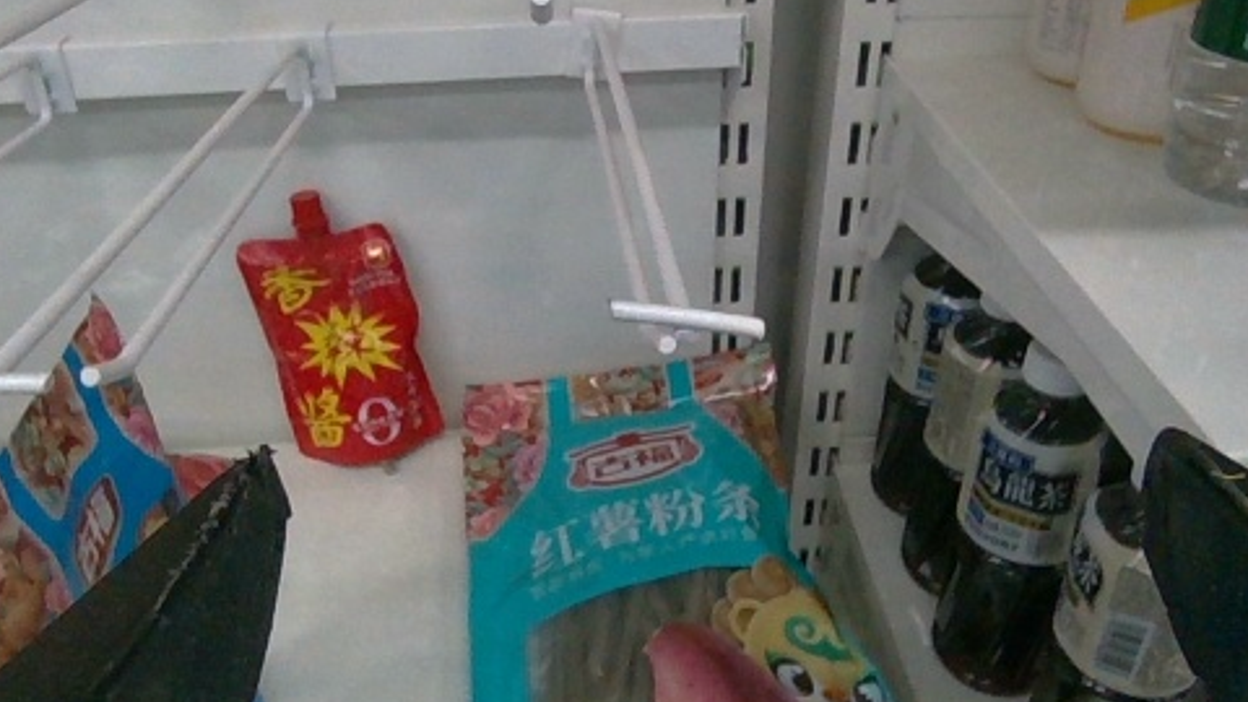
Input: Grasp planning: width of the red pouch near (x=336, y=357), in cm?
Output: 9.3 cm wide.
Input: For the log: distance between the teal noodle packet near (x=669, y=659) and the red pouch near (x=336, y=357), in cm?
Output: My estimate is 27.8 cm.
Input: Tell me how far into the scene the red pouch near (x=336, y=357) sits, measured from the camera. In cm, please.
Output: Estimated at 62.7 cm.
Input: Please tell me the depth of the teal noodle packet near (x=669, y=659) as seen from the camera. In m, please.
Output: About 0.466 m from the camera.
